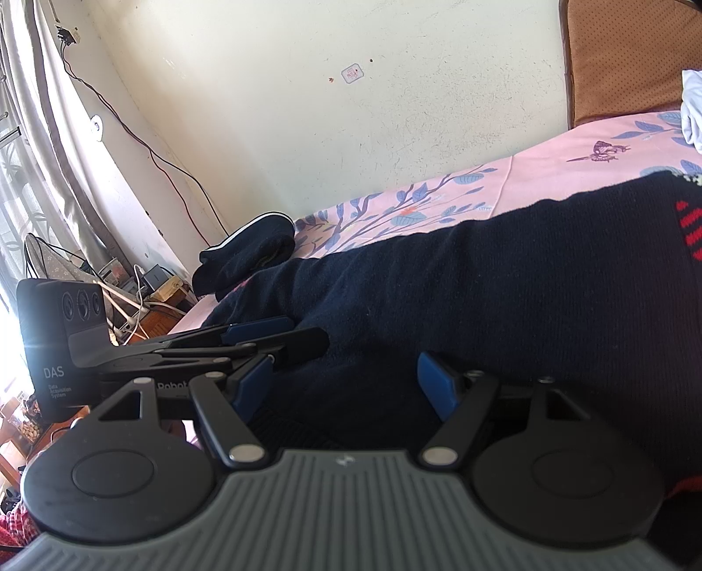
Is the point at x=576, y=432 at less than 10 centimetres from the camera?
yes
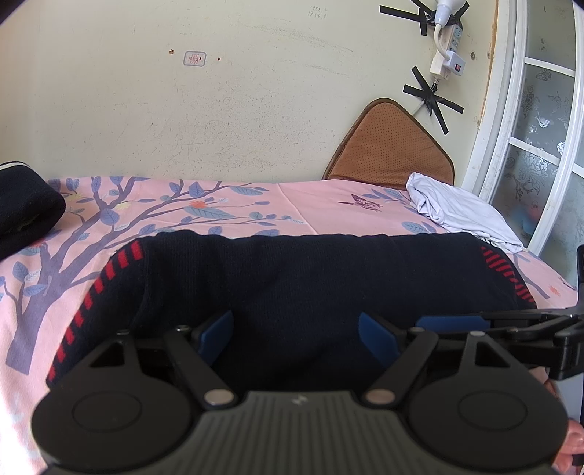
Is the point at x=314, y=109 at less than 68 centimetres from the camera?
yes
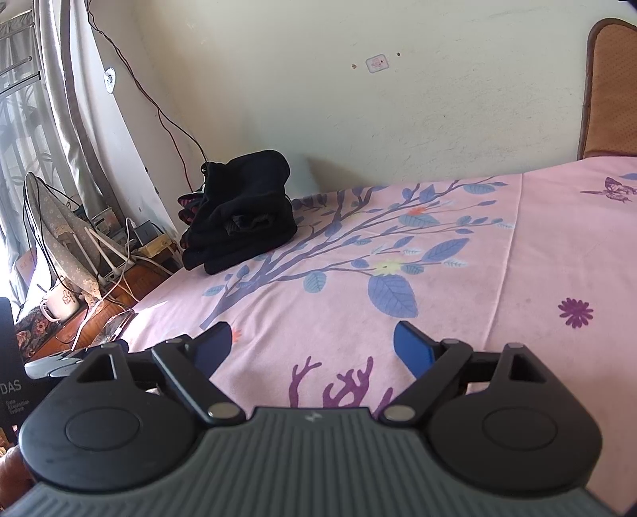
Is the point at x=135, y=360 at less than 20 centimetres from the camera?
yes
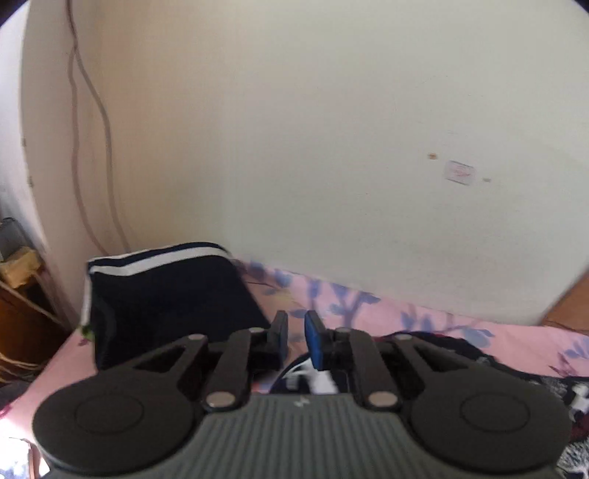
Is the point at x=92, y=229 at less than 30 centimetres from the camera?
no
